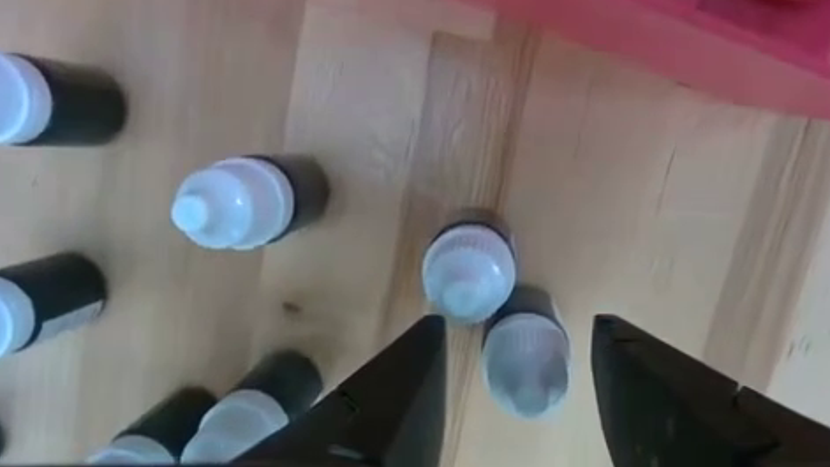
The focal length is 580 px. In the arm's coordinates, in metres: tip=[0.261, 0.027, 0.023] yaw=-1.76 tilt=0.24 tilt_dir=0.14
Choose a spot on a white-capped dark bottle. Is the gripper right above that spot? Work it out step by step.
White-capped dark bottle: pixel (4, 99)
Spot straight below the gripper: (532, 346)
Gap right in the image ~ -0.098 m
Gap up in the image ~ 0.046 m
Image right, in the arm's axes = (cos(yaw), sin(yaw)) = (cos(-1.76), sin(-1.76)) = (-0.188, -0.982)
Image up, in the arm's axes = (-sin(yaw), cos(yaw)) = (0.982, -0.188)
Move = gap right * image right + gap up * image up = -0.098 * (-0.188, -0.982) + 0.046 * (0.982, -0.188) = (0.064, 0.088) m
Target = tip + move = (0.261, 0.027) + (0.064, 0.088) = (0.325, 0.115) m
Length of the move = sqrt(0.064**2 + 0.088**2) = 0.109 m
Lined up (within 0.02 m)? 0.109 >= 0.02, so no
